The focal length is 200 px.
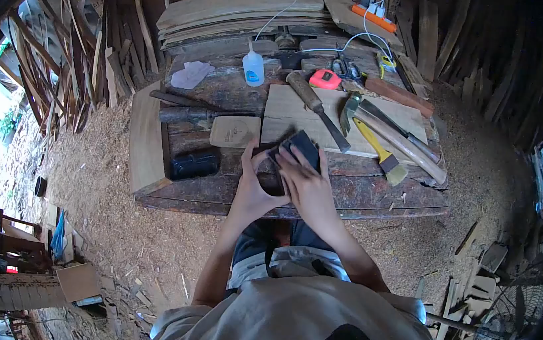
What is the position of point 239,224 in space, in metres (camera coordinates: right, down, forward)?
(-0.057, 0.097, 0.351)

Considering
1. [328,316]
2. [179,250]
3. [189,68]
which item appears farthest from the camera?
[179,250]

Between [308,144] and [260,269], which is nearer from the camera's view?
[308,144]

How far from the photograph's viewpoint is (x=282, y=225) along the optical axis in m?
0.693

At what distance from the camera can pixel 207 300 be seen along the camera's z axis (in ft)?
1.116

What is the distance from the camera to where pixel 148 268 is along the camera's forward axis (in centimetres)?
111.6

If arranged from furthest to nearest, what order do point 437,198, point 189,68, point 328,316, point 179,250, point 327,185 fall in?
1. point 179,250
2. point 189,68
3. point 437,198
4. point 327,185
5. point 328,316

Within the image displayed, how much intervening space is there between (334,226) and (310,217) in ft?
0.157

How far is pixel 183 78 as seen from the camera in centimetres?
48.3

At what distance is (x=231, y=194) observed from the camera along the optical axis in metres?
0.402

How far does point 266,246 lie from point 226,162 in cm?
30.3

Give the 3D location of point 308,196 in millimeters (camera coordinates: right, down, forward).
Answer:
(60, 41, 319)

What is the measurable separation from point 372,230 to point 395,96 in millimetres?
1013

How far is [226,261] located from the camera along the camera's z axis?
365 millimetres

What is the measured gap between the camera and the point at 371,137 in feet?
1.349

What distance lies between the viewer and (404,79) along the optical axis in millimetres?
506

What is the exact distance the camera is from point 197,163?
1.357 ft

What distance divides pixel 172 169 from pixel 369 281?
0.490 m

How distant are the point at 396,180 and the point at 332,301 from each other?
275 mm

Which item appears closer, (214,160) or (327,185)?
(327,185)

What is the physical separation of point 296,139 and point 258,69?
20.2cm

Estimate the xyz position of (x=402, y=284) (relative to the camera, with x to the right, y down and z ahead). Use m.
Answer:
(0.950, 0.802, 1.059)

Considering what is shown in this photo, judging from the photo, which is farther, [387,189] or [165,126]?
[165,126]
